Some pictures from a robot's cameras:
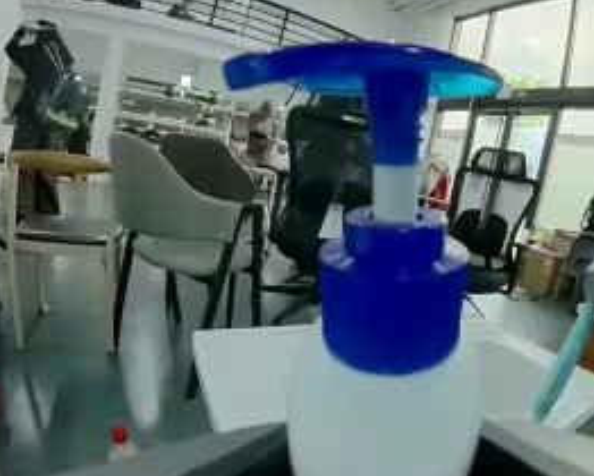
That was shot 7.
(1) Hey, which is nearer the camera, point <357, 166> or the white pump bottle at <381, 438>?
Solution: white pump bottle at <381, 438>
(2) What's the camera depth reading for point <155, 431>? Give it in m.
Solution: 0.89
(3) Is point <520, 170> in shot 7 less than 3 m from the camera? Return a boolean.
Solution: True
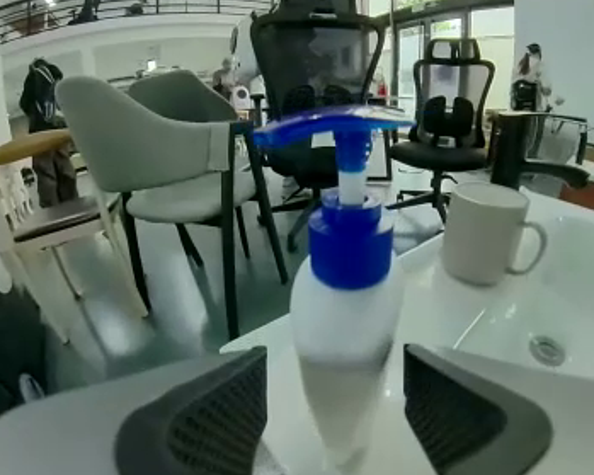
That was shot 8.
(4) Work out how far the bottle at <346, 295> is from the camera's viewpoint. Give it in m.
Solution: 0.09
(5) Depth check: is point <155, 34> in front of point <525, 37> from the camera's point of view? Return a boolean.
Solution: False
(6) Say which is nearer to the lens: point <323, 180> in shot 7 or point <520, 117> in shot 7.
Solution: point <323, 180> in shot 7
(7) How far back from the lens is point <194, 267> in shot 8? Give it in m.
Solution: 1.20
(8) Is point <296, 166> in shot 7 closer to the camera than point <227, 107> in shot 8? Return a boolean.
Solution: False
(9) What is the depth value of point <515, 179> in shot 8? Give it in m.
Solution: 0.24
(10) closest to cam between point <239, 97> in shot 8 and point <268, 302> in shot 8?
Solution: point <268, 302> in shot 8
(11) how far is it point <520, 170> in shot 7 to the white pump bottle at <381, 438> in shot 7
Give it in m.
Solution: 2.04
